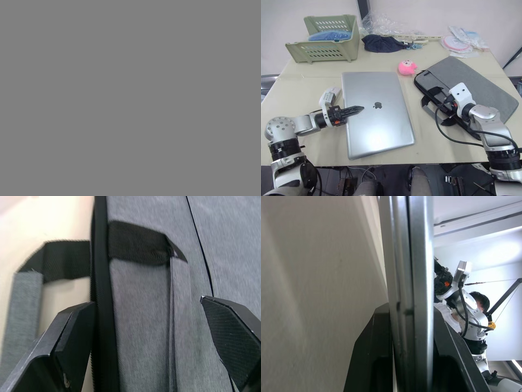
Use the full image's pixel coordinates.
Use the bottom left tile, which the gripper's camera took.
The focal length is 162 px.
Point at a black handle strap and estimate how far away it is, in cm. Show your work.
Pixel: (138, 245)
Edges: (108, 238), (181, 252)
Apparent size = sqrt((181 - 108)**2 + (252 - 238)**2) = 74 px
Actual size ~ 6.3 cm
Distance = focal length * actual size / apparent size = 162 * 6.3 / 74 = 13.8 cm
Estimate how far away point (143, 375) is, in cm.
9.5
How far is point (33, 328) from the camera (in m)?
0.10
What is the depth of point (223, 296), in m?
0.14
